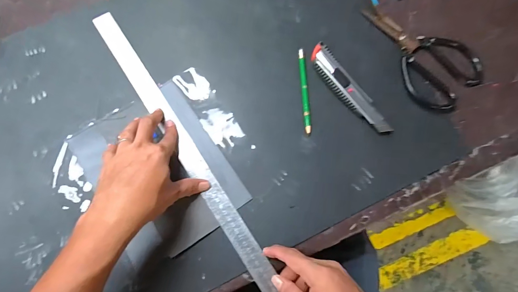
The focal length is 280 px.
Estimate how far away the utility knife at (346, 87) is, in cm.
42.6
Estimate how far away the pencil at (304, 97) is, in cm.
43.3
